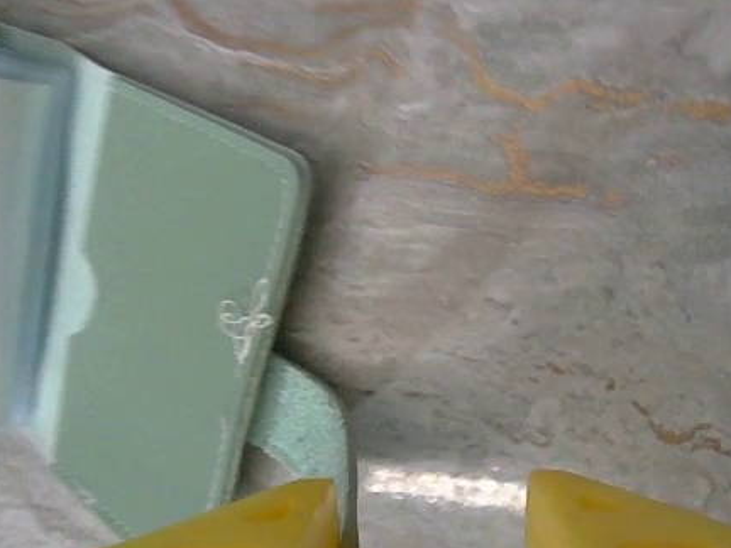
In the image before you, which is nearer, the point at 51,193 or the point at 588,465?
the point at 588,465

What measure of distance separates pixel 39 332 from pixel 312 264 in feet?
0.278

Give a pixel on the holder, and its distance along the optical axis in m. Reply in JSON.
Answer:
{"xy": [161, 334], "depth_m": 0.149}

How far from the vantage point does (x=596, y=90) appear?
101mm

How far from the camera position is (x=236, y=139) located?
0.422 feet

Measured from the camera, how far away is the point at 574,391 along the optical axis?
0.110 meters

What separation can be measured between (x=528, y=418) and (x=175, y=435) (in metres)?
0.080

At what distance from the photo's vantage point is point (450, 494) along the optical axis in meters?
0.126

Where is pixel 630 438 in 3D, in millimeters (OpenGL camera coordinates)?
(44, -27, -107)

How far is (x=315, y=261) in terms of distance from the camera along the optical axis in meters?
0.135

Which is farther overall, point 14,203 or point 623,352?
point 14,203

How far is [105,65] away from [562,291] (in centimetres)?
11.8

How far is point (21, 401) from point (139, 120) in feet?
0.291

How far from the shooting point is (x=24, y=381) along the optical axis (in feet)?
0.595

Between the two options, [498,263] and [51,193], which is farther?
[51,193]

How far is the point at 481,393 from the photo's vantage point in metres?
0.120

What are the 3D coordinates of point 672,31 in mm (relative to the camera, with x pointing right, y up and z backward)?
(46, 37, -94)

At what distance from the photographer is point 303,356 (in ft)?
0.460
